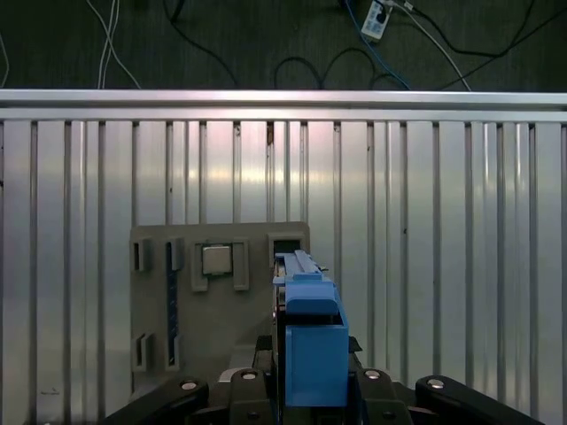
which of the blue bracket at column 314, row 341 and the fixture plate at column 221, row 292 does the camera see from farther away
(A) the fixture plate
(B) the blue bracket
Answer: (A)
How far is the spot at pixel column 308, row 392 from me, looking through this camera?
(A) 1.3 in
(B) 2.4 in
(C) 4.5 in
(D) 8.6 in
Answer: (C)
From the camera, how far is the spot at pixel column 61, row 337?
(A) 7.8 in
(B) 16.1 in
(C) 69.8 in
(D) 33.5 in
Answer: (B)
